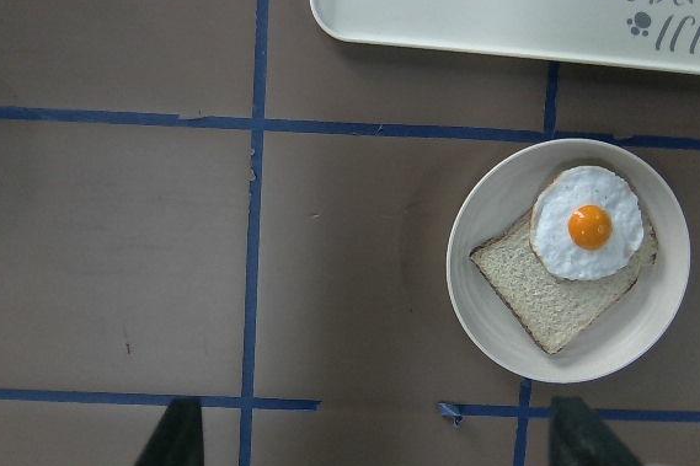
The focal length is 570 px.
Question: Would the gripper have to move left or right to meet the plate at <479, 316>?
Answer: Right

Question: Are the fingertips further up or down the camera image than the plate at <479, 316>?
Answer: Down

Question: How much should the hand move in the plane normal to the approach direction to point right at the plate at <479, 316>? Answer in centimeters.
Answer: Right: 11.4 cm and down: 6.6 cm

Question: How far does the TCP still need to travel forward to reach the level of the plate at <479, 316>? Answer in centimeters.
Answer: Around 30.7 cm

